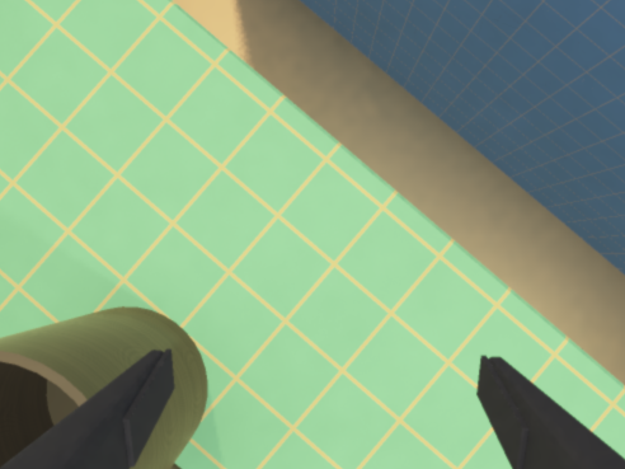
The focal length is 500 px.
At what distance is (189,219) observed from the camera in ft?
0.837

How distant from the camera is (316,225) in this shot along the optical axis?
254 millimetres

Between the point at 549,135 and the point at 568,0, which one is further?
the point at 549,135

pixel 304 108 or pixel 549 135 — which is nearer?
pixel 549 135

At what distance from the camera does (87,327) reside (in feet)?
0.625

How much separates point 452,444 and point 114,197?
0.212m

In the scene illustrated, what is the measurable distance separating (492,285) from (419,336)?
4.5 centimetres

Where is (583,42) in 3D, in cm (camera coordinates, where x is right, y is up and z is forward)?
(32.1, 22.7, 58.7)

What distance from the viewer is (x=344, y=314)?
253 mm

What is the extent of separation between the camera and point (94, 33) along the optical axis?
0.259 meters

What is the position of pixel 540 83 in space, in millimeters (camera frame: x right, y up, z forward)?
(328, 217, 714)

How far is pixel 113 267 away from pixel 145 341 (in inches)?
2.55

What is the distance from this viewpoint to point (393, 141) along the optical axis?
108.1cm

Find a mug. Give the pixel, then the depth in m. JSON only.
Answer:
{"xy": [87, 370], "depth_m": 0.154}

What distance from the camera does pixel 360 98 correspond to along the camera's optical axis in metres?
1.086

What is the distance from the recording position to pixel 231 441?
0.823 feet

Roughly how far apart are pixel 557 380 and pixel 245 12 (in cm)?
105.0
